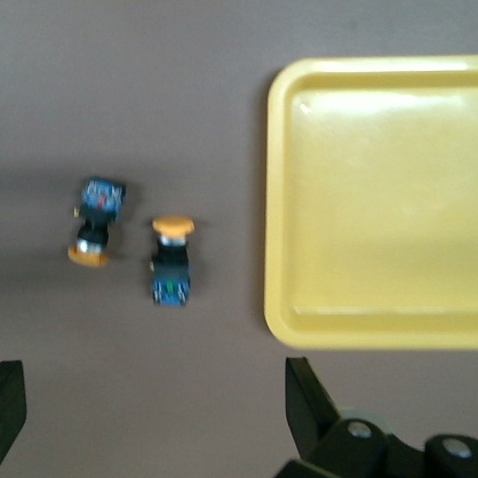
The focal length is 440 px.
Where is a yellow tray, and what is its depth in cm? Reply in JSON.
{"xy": [411, 191], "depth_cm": 41.7}
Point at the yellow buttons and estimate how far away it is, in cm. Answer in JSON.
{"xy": [94, 224], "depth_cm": 41.1}
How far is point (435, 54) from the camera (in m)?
0.393
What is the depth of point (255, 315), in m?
0.448
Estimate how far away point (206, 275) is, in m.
0.445
